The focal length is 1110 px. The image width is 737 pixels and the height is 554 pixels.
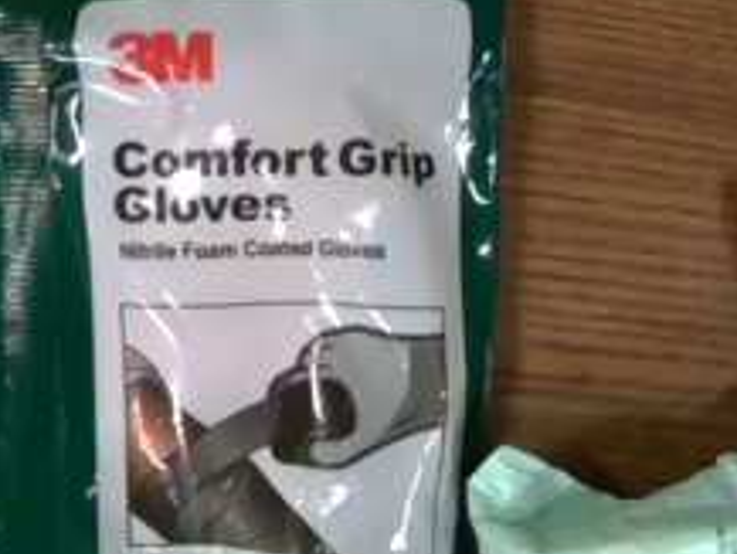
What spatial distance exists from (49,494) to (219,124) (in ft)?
0.211

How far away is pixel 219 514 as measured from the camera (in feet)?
0.580

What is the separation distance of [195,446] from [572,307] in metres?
0.065

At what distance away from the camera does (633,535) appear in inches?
6.34

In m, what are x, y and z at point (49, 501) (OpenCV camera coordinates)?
(-0.050, 0.035, 0.177)

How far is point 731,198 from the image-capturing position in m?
0.184

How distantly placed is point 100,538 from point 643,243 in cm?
10.0

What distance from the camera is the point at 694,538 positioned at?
0.160m

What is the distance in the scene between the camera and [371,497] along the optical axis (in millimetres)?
173

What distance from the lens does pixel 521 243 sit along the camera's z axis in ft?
0.604

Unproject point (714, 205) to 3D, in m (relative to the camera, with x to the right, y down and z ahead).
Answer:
(0.058, -0.012, 0.184)

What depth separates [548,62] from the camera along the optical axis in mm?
182

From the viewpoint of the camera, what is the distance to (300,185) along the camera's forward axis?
175mm

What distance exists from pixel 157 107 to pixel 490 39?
0.179 ft

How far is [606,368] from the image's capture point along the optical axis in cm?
18.5

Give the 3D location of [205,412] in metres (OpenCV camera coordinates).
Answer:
(-0.026, 0.021, 0.176)
